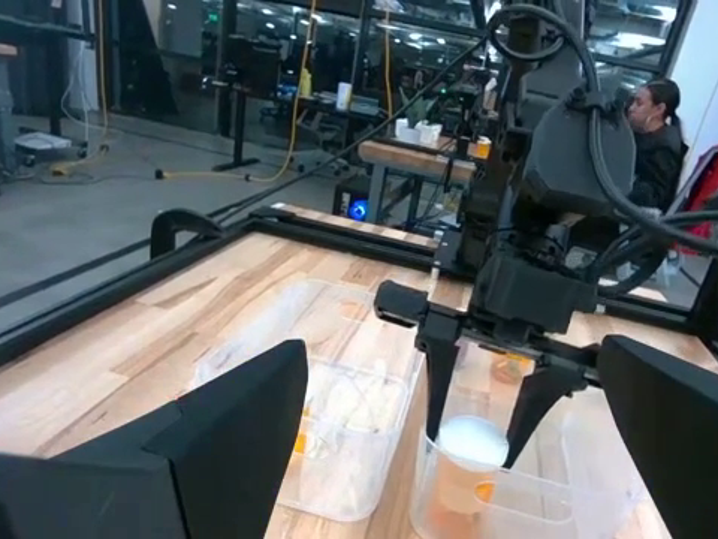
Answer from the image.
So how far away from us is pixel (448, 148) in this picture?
211.8 cm
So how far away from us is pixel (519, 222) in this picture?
31.0 cm
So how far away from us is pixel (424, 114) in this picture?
228.2 cm
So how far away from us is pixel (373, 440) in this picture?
39.2 cm
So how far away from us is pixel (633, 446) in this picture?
8.7 cm
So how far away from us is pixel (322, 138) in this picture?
441.0 cm
